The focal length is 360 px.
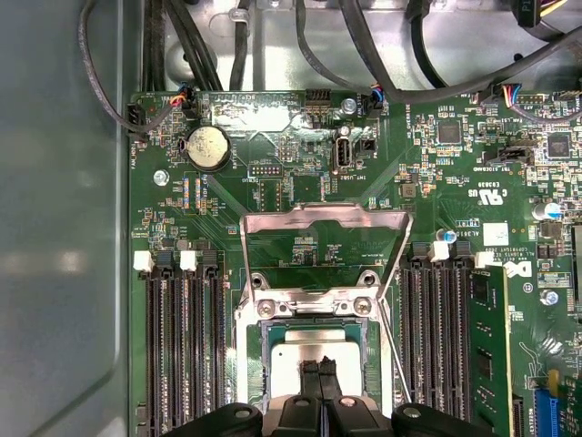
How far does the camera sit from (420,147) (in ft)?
0.60

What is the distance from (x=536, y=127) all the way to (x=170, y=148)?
189 millimetres

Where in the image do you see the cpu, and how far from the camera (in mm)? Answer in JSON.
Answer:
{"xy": [292, 363], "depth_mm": 169}

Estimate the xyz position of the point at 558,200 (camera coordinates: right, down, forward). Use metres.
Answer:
(0.140, -0.012, 0.185)

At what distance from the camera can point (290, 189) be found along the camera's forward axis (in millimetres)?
181

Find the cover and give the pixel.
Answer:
(323, 218)

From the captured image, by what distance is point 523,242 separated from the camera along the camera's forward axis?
18.3 cm

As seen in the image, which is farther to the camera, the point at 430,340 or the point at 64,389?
the point at 430,340

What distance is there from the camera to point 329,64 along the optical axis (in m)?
0.20

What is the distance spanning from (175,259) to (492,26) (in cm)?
21.5

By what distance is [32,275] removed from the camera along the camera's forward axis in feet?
0.37

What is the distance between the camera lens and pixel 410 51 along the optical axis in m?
0.20

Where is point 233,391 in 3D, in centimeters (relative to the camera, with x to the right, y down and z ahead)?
(-2.7, 8.1, 17.4)

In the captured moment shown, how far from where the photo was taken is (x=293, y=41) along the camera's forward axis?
19.9cm

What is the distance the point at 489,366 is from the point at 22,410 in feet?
0.58

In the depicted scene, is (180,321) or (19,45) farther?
(180,321)

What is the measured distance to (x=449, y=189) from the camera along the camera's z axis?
183 mm

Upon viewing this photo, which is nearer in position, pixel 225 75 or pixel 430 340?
pixel 430 340
